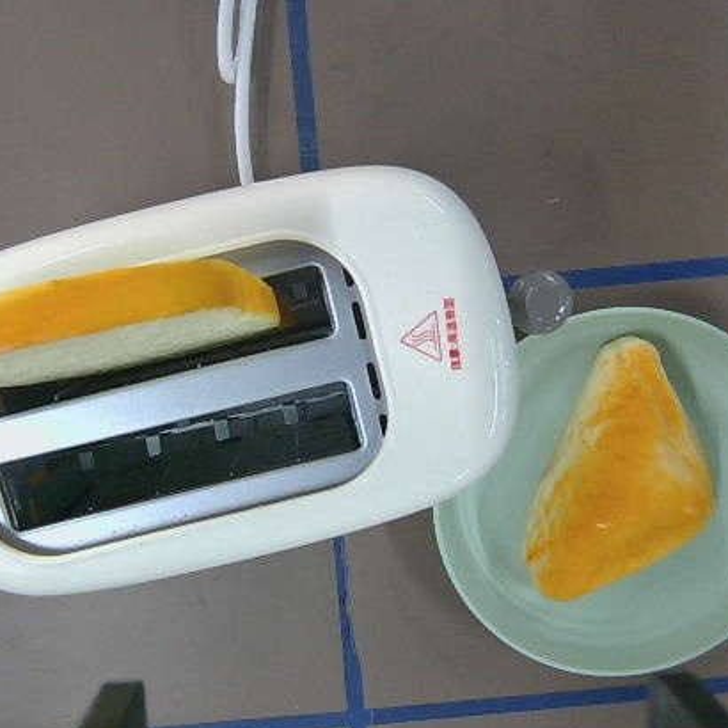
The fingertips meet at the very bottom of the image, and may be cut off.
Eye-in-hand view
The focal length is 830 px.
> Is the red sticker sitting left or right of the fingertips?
right
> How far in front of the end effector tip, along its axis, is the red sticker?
about 0.132 meters
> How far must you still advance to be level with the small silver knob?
about 0.157 meters
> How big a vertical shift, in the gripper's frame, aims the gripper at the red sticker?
0.063 meters up
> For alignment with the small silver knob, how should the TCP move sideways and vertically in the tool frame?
0.065 meters to the right, then 0.077 meters up
